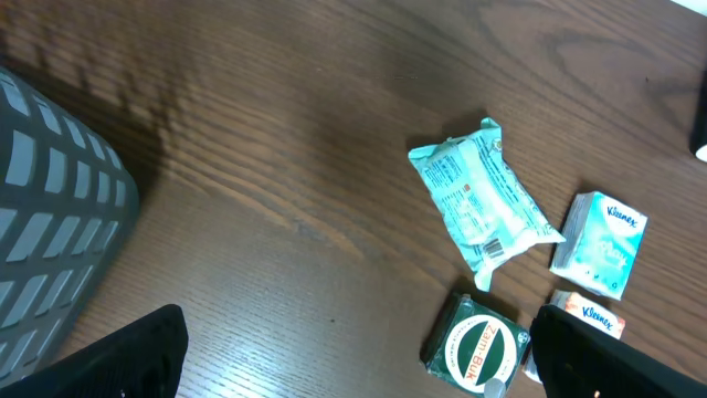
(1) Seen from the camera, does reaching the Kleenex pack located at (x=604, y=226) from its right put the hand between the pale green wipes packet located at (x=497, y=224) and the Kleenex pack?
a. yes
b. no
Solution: b. no
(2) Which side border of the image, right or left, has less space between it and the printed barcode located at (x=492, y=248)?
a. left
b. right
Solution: b. right
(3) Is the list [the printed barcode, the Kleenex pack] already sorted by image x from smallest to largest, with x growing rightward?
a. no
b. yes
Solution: b. yes
